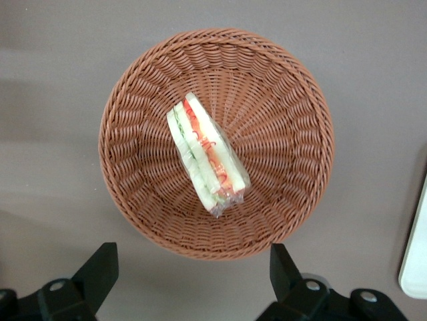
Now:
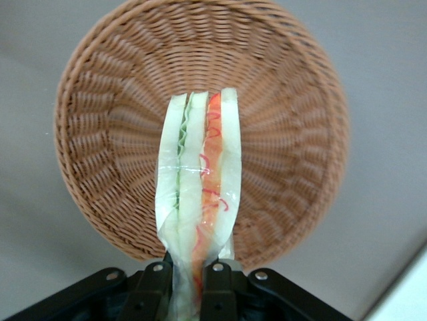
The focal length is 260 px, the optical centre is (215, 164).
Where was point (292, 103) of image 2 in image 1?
[273, 91]
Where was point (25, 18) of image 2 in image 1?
[54, 109]
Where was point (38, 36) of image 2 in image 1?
[67, 118]
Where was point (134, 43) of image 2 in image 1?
[140, 95]
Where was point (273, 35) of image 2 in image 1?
[239, 50]
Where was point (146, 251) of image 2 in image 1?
[206, 250]
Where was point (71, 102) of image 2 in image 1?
[111, 156]
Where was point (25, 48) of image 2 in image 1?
[60, 131]
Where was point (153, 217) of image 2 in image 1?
[200, 223]
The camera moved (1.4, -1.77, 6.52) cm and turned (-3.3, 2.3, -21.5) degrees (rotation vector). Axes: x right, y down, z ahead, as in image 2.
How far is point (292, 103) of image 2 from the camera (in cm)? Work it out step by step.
Same point in image 1: (273, 91)
Lens distortion: small
Corrected for the turn = (273, 91) rotated by (3.3, -2.3, 21.5) degrees = (289, 101)
Shift in x = 289 - 292 = -3 px, too small to triangulate
Depth ≈ 27.4 cm
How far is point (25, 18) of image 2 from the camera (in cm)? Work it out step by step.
Same point in image 1: (54, 109)
Lens distortion: small
Corrected for the turn = (54, 109) rotated by (3.3, -2.3, 21.5) degrees = (72, 32)
Shift in x = 72 - 25 = 47 px
Pixels from centre = 72 - 215 = -143 px
Depth = (focal length · move right - pixels from centre · move ahead) / shift = (260 · 1.4 - (-143) · 6.52) / 47 = (364 - (-932.36)) / 47 = 1296.36 / 47 = 27.6 cm
